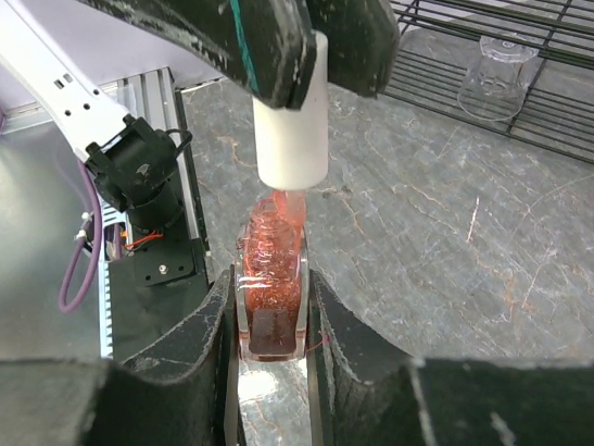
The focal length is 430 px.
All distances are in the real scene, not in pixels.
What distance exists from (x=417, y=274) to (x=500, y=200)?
145 millimetres

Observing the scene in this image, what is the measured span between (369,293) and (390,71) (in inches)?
15.88

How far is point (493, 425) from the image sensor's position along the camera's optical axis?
0.033 m

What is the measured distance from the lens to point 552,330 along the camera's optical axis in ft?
1.399

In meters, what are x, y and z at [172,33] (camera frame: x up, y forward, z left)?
(0.039, 0.087, 0.026)

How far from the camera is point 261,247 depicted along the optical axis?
0.115 meters

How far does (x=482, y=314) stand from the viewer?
1.445 ft

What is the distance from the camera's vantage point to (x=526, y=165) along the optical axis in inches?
21.21

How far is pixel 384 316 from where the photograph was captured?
449mm

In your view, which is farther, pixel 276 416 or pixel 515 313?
pixel 515 313

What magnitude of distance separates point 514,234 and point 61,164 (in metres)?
0.617

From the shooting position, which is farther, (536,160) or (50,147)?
(50,147)

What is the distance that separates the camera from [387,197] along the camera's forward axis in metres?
0.531

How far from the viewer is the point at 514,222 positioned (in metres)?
0.496

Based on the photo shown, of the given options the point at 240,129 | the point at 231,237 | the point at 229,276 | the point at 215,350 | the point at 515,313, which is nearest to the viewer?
the point at 215,350

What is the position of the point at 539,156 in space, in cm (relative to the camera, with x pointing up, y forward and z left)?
(8.5, 54.5, -30.7)

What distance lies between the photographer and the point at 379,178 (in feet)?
1.794

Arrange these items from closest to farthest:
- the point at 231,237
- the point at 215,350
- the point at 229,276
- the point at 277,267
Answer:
the point at 215,350 < the point at 277,267 < the point at 229,276 < the point at 231,237

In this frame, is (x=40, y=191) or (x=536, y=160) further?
(x=40, y=191)

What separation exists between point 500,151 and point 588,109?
14.4cm

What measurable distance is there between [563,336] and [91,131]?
50.1cm

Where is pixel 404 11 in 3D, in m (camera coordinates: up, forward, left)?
(0.351, 0.707, -0.178)

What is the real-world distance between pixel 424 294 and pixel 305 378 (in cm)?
15.3
